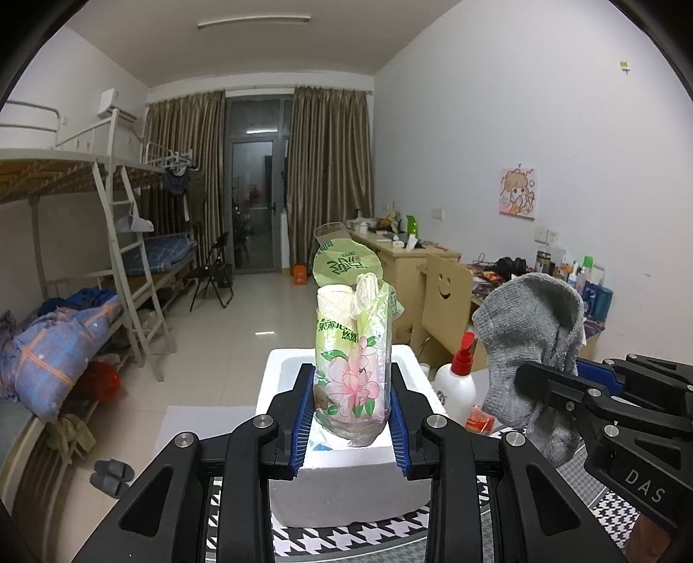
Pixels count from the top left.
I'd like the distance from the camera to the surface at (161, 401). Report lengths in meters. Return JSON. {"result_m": 1.2}
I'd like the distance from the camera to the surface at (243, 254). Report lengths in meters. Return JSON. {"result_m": 3.6}
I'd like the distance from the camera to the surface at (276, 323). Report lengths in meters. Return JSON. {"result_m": 2.3}
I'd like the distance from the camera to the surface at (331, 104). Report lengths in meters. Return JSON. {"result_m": 2.9}
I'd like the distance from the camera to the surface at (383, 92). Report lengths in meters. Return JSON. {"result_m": 2.7}
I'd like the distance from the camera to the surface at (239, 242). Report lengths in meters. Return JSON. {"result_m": 3.5}
